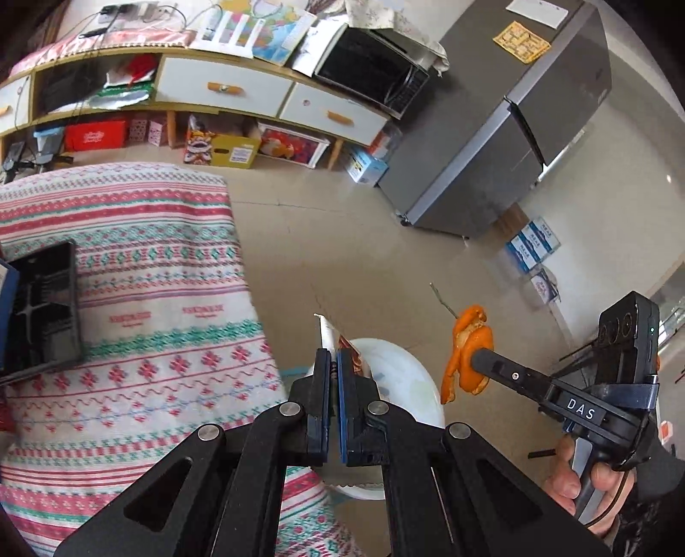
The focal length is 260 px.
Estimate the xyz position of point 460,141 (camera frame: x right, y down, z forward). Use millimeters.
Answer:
(559, -653, 934)

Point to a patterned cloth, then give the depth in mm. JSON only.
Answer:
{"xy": [141, 300], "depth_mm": 187}

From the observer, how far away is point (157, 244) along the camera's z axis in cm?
22.3

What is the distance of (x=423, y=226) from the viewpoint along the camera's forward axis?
4.279 feet

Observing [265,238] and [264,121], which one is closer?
[265,238]

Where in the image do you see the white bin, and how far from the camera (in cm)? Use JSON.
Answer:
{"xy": [402, 377], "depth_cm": 33.2}

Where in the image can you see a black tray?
[41,307]

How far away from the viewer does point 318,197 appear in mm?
1039

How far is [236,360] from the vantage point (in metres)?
0.210

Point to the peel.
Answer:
[465, 357]

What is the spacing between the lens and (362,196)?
49.17 inches

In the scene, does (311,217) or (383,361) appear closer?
(383,361)

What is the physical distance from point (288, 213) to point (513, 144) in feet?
3.649

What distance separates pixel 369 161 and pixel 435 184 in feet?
1.175

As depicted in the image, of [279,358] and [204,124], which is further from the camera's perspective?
[204,124]

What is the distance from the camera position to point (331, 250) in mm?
882

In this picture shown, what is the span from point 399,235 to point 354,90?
2.278 ft

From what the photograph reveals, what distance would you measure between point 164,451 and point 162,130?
3.480 ft

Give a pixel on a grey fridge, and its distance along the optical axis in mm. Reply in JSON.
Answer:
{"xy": [527, 124], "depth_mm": 798}

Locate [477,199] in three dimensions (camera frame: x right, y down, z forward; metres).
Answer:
(0.805, -0.501, 1.260)

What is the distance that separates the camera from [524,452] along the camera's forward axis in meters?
0.786

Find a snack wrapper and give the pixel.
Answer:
[326,332]

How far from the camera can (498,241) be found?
2.404 m
